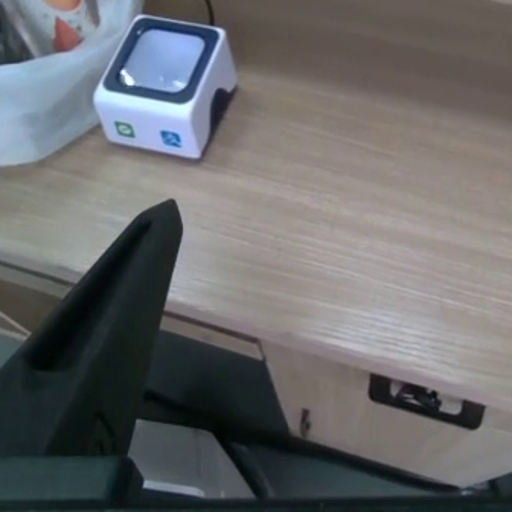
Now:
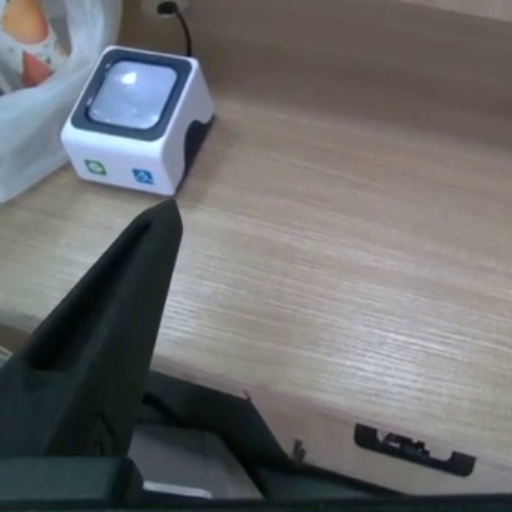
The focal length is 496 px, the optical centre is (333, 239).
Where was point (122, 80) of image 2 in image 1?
[152, 46]
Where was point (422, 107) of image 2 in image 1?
[435, 83]
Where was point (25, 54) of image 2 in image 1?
[58, 20]
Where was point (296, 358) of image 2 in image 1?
[317, 310]
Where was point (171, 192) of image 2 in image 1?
[197, 155]
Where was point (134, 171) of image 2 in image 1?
[163, 133]
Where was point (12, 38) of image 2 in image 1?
[47, 4]
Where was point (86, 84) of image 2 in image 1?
[117, 49]
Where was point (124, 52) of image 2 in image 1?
[153, 21]
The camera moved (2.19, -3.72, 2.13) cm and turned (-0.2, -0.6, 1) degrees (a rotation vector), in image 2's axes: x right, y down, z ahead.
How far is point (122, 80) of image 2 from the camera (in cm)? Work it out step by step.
Same point in image 1: (152, 46)
Lens distortion: small
Without the rotation = (152, 46) rotated by (0.2, 0.6, -1) degrees = (154, 48)
Disparity in x = 154 − 122 = 32 px
Pixels from centre = 154 − 333 = -179 px
Depth = (focal length × move right − pixels from centre × move ahead) ÷ disparity = (496 × 2.19 − (-179) × 2.13) ÷ 32 = (1086.24 − (-381.27)) ÷ 32 = 1467.51 ÷ 32 = 45.9 cm
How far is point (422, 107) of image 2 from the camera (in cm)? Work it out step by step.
Same point in image 1: (435, 83)
Lens distortion: small
Without the rotation = (435, 83) rotated by (0.2, 0.6, -1) degrees = (438, 79)
Disparity in y = 79 − 107 = -28 px
Pixels from centre = 79 − 239 = -160 px
Depth = (focal length × move down − pixels from centre × move ahead) ÷ disparity = (496 × (-3.72) − (-160) × 2.13) ÷ (-28) = (-1845.12 − (-340.8)) ÷ (-28) = -1504.32 ÷ (-28) = 53.7 cm
